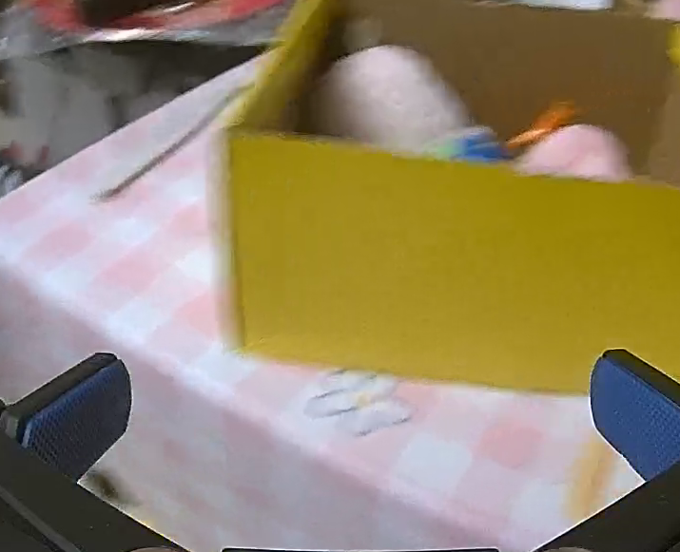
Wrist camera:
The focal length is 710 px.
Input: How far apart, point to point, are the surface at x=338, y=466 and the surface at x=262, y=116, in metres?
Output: Around 0.150 m.
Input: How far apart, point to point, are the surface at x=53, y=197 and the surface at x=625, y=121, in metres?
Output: Around 0.370 m.
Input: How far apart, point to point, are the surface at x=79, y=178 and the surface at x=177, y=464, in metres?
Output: Around 0.192 m.
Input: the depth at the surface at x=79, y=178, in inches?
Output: Around 17.0 in.
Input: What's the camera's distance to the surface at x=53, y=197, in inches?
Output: Around 16.3 in.
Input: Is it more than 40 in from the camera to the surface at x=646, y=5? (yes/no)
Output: No.
